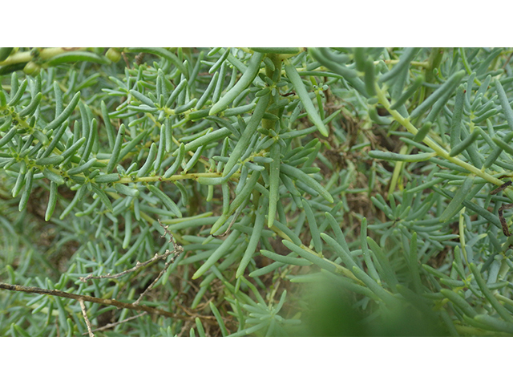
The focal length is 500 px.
Checking: how far is the thin stick at x=128, y=270 from my camera right now? Reply in plain English.
The camera is 19.8 cm from the thin stick at x=128, y=270.

